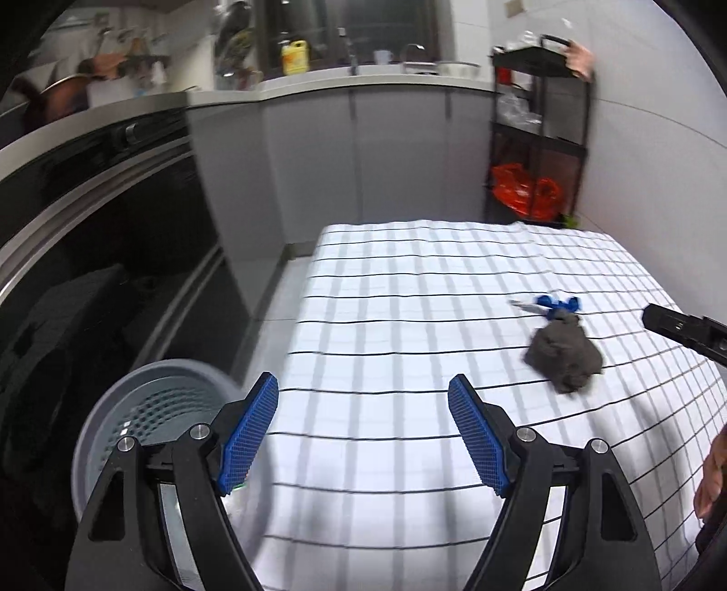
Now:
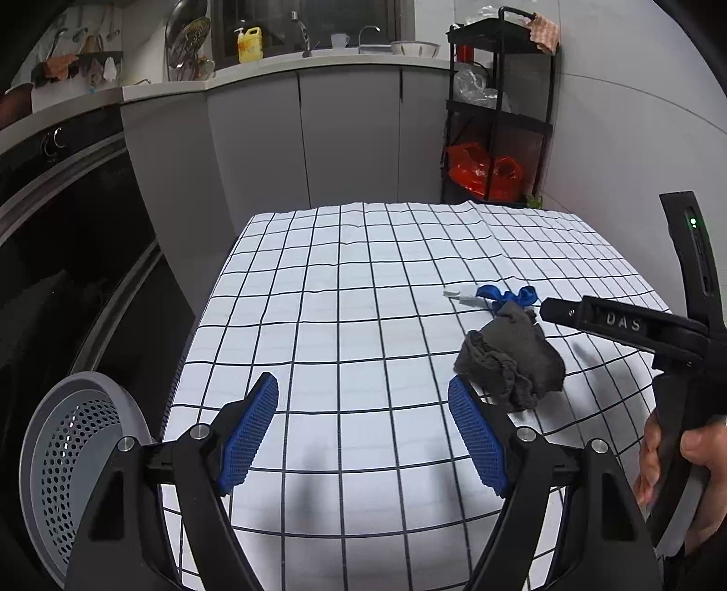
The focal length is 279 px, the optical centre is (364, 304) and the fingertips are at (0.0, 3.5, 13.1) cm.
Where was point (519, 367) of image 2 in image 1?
[573, 353]
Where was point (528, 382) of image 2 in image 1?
[578, 367]
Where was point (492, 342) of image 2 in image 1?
[553, 337]
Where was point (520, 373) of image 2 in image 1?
[573, 359]
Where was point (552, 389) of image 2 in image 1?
[595, 372]
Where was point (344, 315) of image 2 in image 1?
[431, 316]
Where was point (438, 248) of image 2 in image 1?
[499, 263]
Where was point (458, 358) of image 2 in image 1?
[526, 350]
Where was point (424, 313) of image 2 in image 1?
[494, 317]
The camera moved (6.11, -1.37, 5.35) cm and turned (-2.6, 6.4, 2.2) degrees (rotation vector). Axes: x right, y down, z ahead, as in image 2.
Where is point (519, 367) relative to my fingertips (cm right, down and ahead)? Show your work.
In image 1: (573, 353)
Lens distortion: too large to triangulate
Estimated depth ~ 17.7 cm
Right of the camera ~ 11.2 cm
Down from the camera ~ 4.6 cm
From the fingertips = (right, down, depth) - fingertips = (11.2, 4.6, 17.7) - (0.0, 3.5, 13.1) = (11.2, 1.1, 4.6) cm
Would the fingertips close on that exact spot? no
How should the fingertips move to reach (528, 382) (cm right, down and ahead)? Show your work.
In image 1: (578, 367)
Lens distortion: too large to triangulate
Estimated depth ~ 16.8 cm
Right of the camera ~ 11.6 cm
Down from the camera ~ 5.6 cm
From the fingertips = (right, down, depth) - fingertips = (11.6, 5.6, 16.8) - (0.0, 3.5, 13.1) = (11.6, 2.1, 3.7) cm
Would the fingertips close on that exact spot? no
